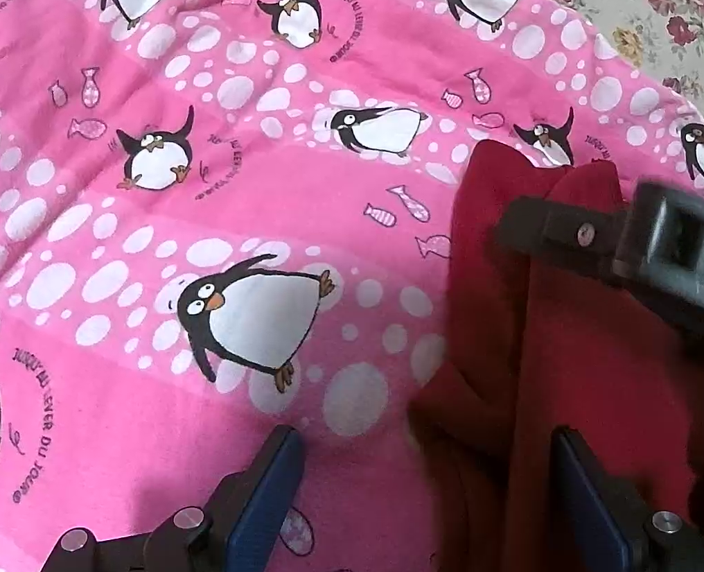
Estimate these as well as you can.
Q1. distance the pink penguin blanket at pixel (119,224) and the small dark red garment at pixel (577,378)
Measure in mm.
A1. 185 mm

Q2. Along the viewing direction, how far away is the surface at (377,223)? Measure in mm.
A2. 175 mm

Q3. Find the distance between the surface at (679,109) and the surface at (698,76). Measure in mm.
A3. 59 mm

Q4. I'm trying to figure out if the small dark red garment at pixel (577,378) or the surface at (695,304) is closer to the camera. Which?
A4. the surface at (695,304)

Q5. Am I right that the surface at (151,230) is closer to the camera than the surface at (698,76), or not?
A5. yes

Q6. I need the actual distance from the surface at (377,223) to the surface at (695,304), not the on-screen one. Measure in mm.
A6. 130 mm

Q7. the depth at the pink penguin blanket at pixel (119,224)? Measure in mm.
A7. 164 mm

